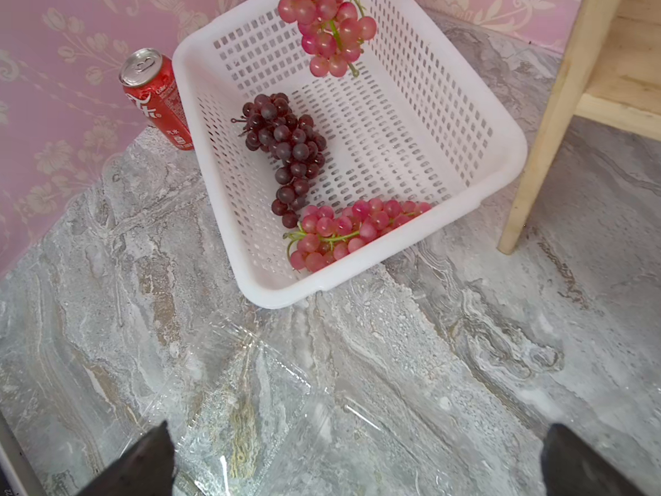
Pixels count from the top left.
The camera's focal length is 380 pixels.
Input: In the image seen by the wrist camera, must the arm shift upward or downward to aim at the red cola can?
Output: Up, in the image.
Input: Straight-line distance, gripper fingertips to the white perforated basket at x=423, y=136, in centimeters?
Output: 39.1 cm in a straight line.
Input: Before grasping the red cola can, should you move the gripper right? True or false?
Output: False.
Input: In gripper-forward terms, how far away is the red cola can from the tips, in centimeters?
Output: Looks like 38.2 cm.
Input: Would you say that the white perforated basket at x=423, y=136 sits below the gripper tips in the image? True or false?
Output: False.
